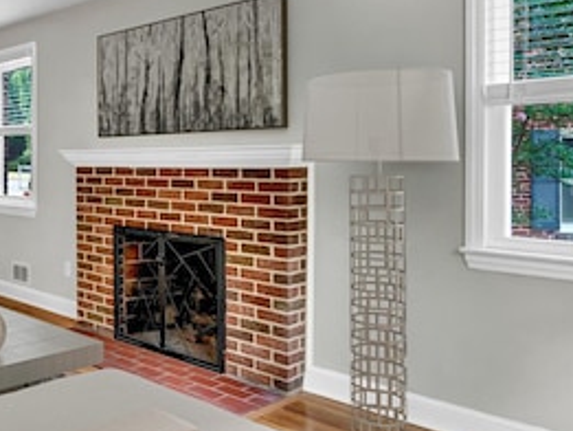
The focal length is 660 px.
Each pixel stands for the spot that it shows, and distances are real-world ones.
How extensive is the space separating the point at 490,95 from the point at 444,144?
465 millimetres

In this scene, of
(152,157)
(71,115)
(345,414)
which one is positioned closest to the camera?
(345,414)

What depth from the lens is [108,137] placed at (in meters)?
4.47

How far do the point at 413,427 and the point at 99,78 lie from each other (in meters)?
2.90

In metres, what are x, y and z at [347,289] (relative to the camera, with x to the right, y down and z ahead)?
(0.27, 0.35, 3.50)

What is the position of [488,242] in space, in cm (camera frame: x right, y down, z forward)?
(81, 10, 312)

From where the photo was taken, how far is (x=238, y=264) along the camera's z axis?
372cm

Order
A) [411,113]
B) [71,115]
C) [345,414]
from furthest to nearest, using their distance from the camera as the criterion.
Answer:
[71,115], [345,414], [411,113]

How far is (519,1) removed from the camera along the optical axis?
3.01 meters

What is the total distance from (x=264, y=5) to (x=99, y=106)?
152 cm

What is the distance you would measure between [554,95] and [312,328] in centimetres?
157

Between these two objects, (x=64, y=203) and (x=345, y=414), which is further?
(x=64, y=203)

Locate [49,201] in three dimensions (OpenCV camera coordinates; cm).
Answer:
(-184, -10, 491)

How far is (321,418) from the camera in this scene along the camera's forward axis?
3.30 meters

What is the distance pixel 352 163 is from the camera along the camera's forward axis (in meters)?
3.48

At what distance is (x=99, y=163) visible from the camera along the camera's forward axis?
4.37m

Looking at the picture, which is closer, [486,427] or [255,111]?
[486,427]

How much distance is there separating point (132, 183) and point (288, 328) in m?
1.40

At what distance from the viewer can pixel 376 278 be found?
10.1 ft

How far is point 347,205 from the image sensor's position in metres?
3.45

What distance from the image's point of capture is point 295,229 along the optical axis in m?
3.56

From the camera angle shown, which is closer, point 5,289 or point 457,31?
point 457,31

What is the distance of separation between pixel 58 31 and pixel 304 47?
2.26 m
